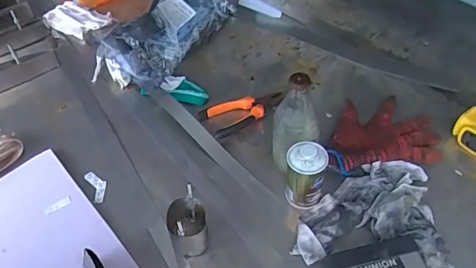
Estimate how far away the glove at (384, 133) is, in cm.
68.5
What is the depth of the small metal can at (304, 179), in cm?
60.3
